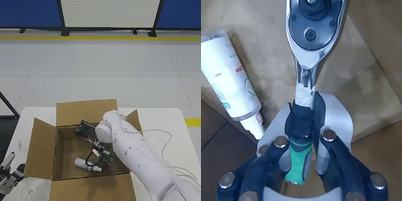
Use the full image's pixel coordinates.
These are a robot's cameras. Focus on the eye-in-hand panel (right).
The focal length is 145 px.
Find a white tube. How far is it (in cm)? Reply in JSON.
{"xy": [222, 76], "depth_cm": 14.7}
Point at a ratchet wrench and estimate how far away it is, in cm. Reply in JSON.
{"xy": [314, 19], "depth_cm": 7.7}
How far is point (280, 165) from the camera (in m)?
0.083
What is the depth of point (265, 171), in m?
0.071
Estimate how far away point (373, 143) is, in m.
0.194
